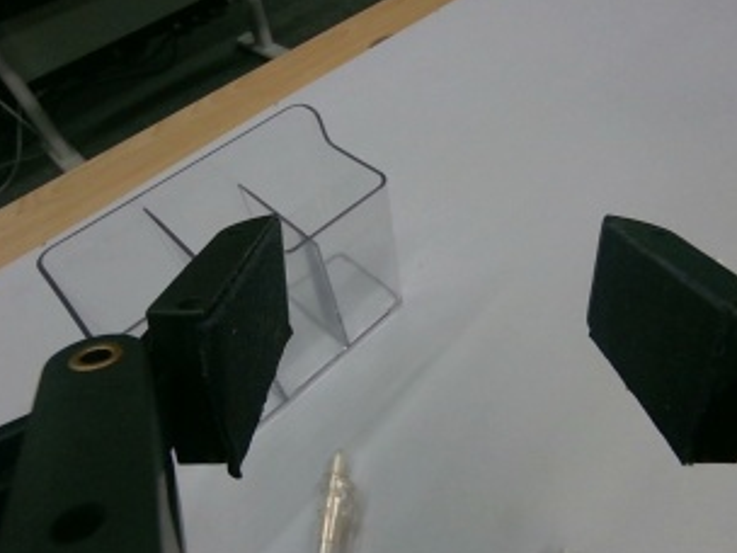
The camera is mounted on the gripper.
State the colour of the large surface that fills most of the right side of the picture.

The surface is white or pale grey.

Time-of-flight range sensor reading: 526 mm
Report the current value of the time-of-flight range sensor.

The time-of-flight range sensor reads 526 mm.

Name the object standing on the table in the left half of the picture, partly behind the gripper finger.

a clear plastic organizer

Now determine: the organizer at (333, 292) or the point at (8, 134), which is farther from the camera?

The point at (8, 134).

Depth comparison between the point at (146, 170) and the point at (132, 44): which is farther?

The point at (132, 44).

Is it the silver pen at (335, 520) or the point at (73, 103) that's farther from the camera?

The point at (73, 103).

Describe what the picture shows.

A gripper with two dark fingers is open above a white tabletop holding a clear divided container and a pen-like object.

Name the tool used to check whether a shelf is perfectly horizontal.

a spirit level

